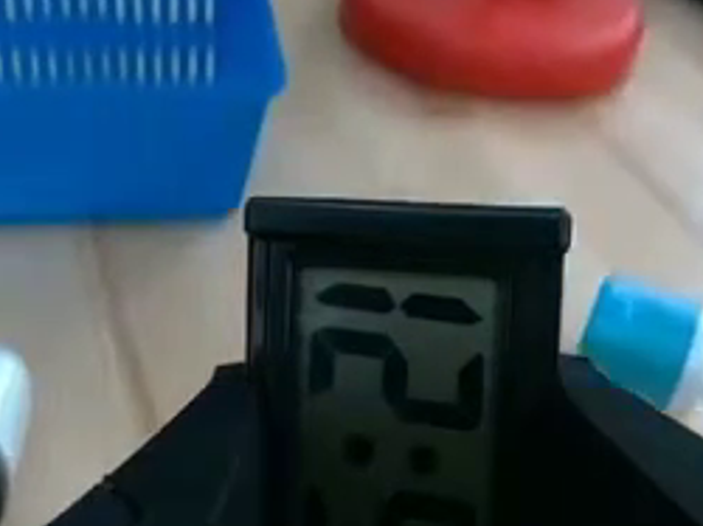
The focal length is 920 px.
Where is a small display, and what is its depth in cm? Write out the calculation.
Location: (400, 330)
Edges: (299, 485), (493, 488)
Span in the image = sqrt((493 - 299)^2 + (488 - 485)^2) = 194 px
Physical span ≈ 2.1 cm
Depth = focal length * physical span / span in the image = 920 * 2.1 / 194 = 10.0 cm
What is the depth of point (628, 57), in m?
0.424
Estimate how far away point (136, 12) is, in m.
0.365
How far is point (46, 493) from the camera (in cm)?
22.4
